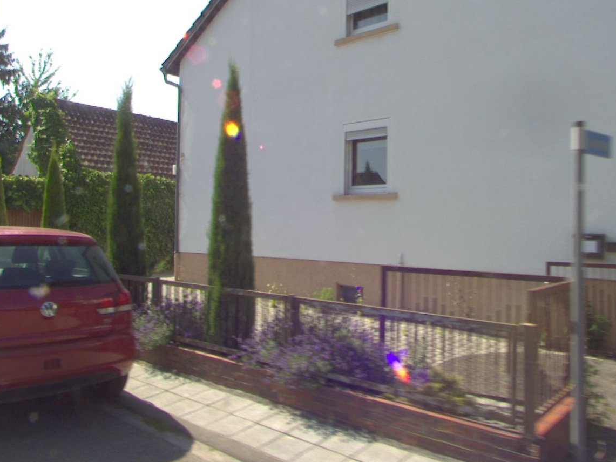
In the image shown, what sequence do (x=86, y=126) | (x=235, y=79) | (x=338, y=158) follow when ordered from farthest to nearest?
(x=86, y=126), (x=338, y=158), (x=235, y=79)

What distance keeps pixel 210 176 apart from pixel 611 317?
8.20m

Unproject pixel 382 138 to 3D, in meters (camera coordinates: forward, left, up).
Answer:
(9.39, -1.31, 1.58)

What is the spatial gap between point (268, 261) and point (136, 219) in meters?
4.24

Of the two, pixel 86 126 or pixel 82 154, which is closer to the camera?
pixel 82 154

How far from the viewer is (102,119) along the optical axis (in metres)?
18.5

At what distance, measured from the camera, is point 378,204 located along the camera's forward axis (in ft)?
29.1

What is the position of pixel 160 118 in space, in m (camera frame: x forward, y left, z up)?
(20.88, 5.90, 4.31)

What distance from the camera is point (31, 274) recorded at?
404cm

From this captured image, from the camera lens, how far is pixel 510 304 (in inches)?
293

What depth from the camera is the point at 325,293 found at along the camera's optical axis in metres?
9.26

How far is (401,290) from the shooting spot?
842 cm

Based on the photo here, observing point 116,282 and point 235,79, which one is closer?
point 116,282

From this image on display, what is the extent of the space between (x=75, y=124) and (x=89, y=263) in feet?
47.2

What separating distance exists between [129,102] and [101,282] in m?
3.07

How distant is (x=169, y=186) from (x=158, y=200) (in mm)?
634

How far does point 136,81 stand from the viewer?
257 inches

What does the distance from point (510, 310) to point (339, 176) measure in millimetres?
3605

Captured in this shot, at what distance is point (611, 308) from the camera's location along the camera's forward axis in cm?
660

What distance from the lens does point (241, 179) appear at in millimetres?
5312

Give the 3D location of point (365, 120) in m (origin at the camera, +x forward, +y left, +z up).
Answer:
(9.03, -0.97, 1.83)

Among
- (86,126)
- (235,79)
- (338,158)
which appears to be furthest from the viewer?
(86,126)

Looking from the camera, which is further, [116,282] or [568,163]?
[568,163]
